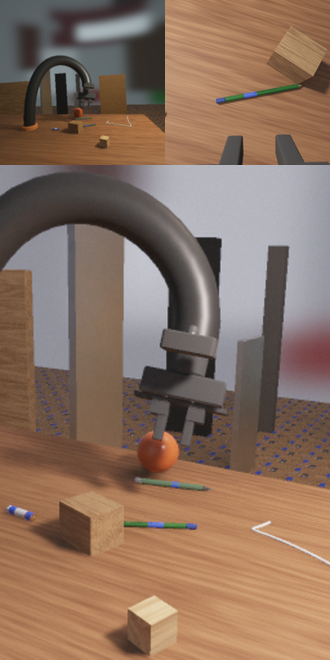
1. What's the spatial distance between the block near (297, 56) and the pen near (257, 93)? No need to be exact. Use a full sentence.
Going straight from the block near (297, 56) to the pen near (257, 93) covers 0.08 m.
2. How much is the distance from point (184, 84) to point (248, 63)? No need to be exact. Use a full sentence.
The estimated distance from point (248, 63) to point (184, 84) is 0.10 m.
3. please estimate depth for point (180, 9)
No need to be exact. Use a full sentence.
The camera's distance to point (180, 9) comes out to 0.24 m.
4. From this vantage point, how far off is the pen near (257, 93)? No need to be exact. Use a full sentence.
Along the camera's viewing axis, the pen near (257, 93) is 0.21 m out.
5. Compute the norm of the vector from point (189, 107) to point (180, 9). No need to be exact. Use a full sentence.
The estimated distance from point (180, 9) to point (189, 107) is 0.16 m.
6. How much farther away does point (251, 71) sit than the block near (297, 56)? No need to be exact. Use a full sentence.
Compared with the block near (297, 56), point (251, 71) is farther from the lens by 0.04 m.
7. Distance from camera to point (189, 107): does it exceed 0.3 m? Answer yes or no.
no
